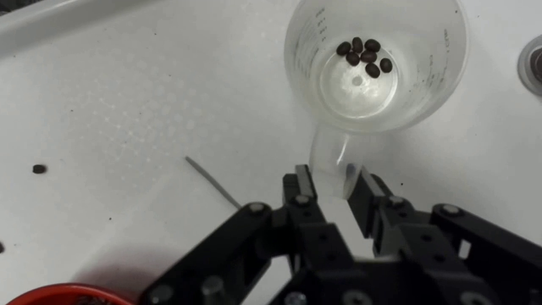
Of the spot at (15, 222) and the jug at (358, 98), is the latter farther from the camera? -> nope
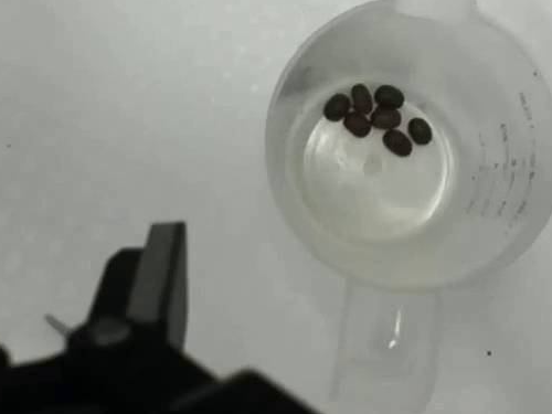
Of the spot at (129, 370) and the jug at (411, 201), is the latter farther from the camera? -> yep
